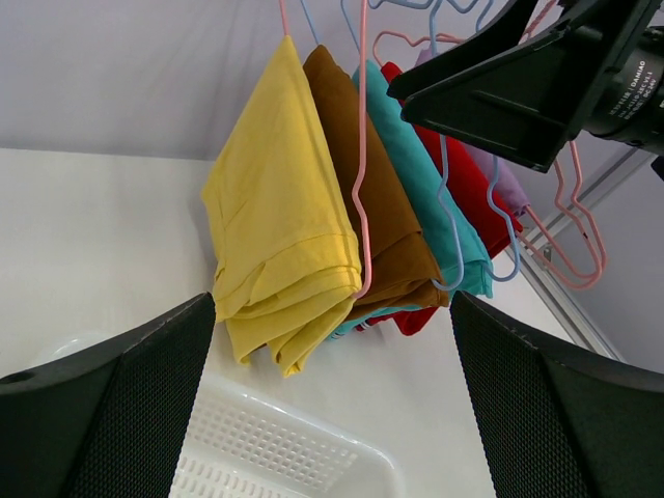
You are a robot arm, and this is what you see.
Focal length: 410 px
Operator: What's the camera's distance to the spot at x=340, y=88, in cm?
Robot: 41.9 cm
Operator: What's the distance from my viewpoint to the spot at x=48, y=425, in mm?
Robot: 64 mm
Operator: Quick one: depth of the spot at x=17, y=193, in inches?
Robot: 21.1 in
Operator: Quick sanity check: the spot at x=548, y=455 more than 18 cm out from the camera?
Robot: nope
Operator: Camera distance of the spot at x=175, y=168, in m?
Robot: 0.671 m
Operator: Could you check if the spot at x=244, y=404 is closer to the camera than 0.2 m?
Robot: nope
